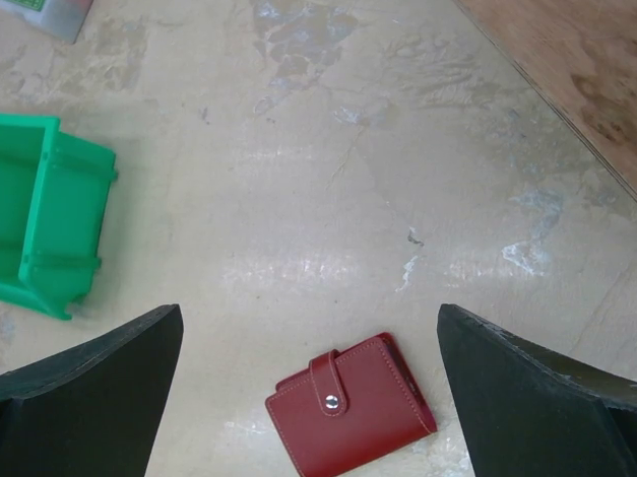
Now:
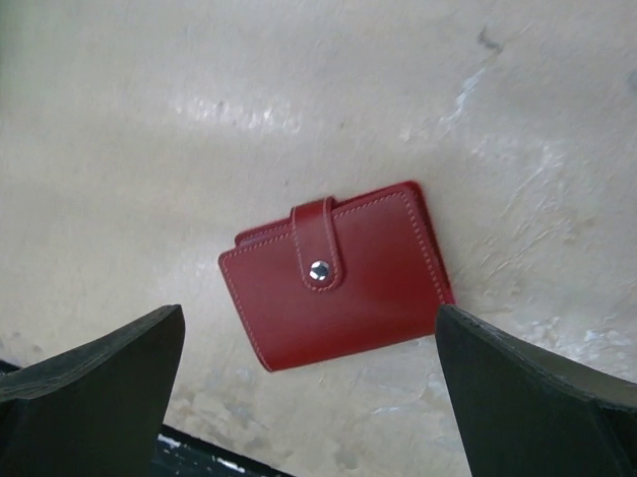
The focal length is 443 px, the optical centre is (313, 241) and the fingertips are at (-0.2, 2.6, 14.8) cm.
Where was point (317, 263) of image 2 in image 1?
[330, 396]
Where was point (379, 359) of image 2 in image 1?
[387, 467]
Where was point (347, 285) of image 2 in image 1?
[352, 410]
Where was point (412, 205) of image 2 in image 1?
[384, 349]
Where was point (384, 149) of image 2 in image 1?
[364, 313]
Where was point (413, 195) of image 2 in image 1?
[385, 342]
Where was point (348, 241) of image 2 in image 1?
[348, 379]
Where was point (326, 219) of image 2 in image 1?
[331, 365]
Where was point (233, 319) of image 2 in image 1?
[279, 447]
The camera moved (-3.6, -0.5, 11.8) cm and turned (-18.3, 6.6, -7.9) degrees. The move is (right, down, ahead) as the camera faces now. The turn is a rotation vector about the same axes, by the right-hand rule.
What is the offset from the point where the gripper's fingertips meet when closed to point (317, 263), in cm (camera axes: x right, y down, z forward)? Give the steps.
Match in image 1: (330, 396)
Lens distortion: small
Without the rotation = (330, 396) rotated by (18.3, -6.6, 7.9) degrees = (268, 247)
Shift in x = 268 - 317 = -49 px
Pixels from centre = 268 - 313 = -45 px
Depth = (focal length · move right - pixels from centre · move ahead) / shift = (443 · (-3.6) - (-45) · 11.8) / (-49) = (-1594.8 - (-531)) / (-49) = -1063.8 / (-49) = 21.7 cm
Right of the camera = (x - centre x) · depth / focal length = (317 - 313) · 21.7 / 443 = 0.2 cm
Down from the camera = (y - centre y) · depth / focal length = (263 - 241) · 21.7 / 443 = 1.1 cm
From the fingertips = (right, down, depth) - fingertips = (0.2, 1.1, 21.7) - (-0.2, 2.6, 14.8) = (0.4, -1.5, 6.9) cm
If I closed now, would that point be between the fingertips? no
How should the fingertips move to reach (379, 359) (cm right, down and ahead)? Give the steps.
Match in image 1: (387, 467)
Lens distortion: small
Without the rotation = (387, 467) rotated by (18.3, -6.6, 7.9) degrees = (311, 312)
Shift in x = 311 - 379 = -68 px
Pixels from centre = 311 - 313 = -2 px
Depth = (focal length · move right - pixels from centre · move ahead) / shift = (443 · (-3.6) - (-2) · 11.8) / (-68) = (-1594.8 - (-23.6)) / (-68) = -1571.2 / (-68) = 23.1 cm
Right of the camera = (x - centre x) · depth / focal length = (379 - 313) · 23.1 / 443 = 3.4 cm
Down from the camera = (y - centre y) · depth / focal length = (359 - 241) · 23.1 / 443 = 6.2 cm
From the fingertips = (right, down, depth) - fingertips = (3.4, 6.2, 23.1) - (-0.2, 2.6, 14.8) = (3.6, 3.6, 8.3) cm
If I closed now, would that point be between the fingertips? no
